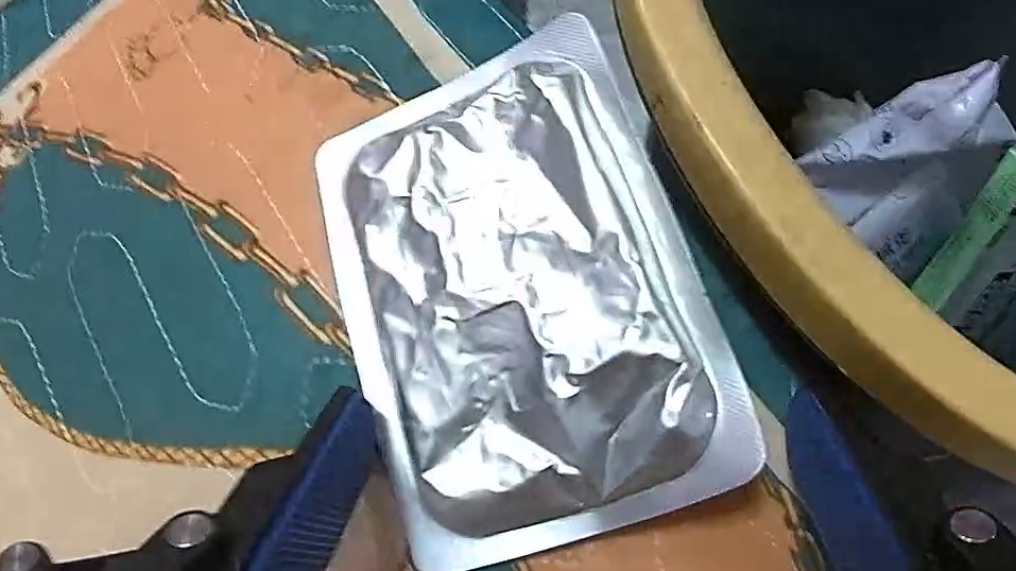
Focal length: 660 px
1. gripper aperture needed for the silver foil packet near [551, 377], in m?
Just about 0.068m.
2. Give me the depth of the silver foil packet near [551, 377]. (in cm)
Roughly 11.6cm from the viewpoint.
